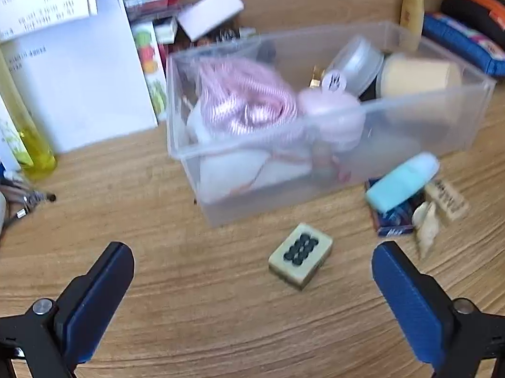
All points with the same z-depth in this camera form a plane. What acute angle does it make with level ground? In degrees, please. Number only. 43
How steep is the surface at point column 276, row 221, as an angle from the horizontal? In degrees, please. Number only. 0
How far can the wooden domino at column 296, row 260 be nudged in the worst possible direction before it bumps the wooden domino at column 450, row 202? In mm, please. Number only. 88
